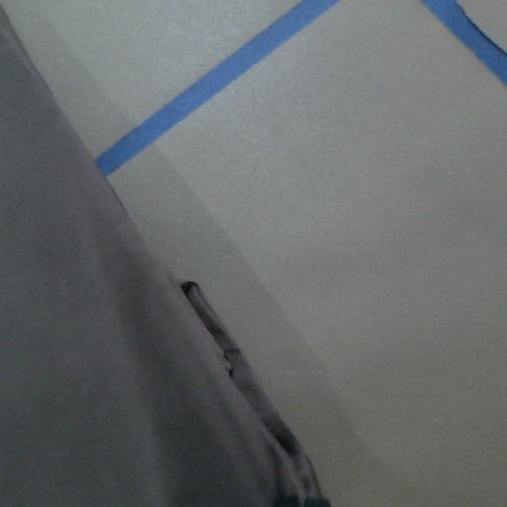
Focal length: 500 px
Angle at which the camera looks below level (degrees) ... 74°
